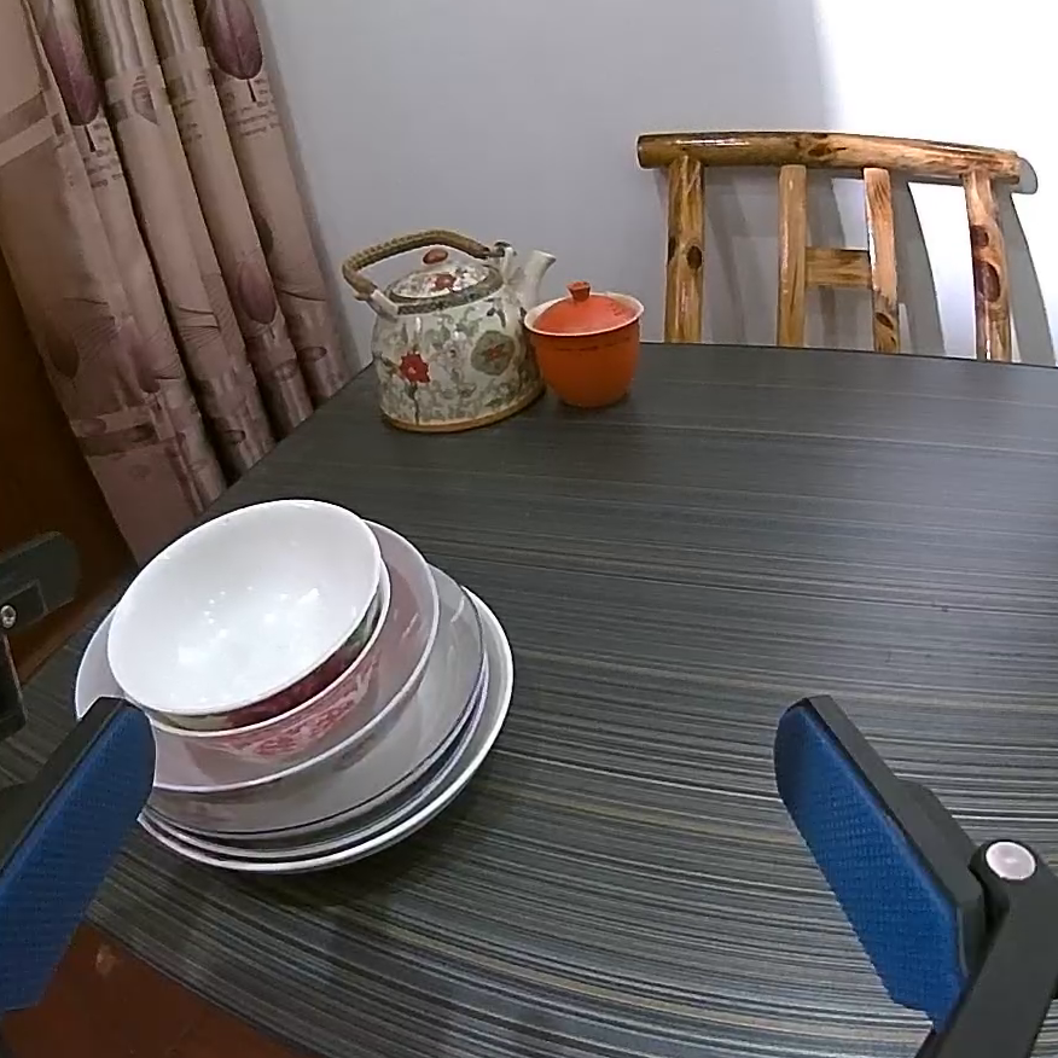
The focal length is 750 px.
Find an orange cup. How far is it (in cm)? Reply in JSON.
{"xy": [586, 335], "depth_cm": 50.5}
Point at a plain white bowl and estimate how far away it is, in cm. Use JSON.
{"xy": [263, 592], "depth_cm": 29.1}
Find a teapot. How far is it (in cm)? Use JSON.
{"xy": [452, 352], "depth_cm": 53.1}
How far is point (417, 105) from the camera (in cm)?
83.0
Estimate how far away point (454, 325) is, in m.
0.53
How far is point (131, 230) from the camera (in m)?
0.77
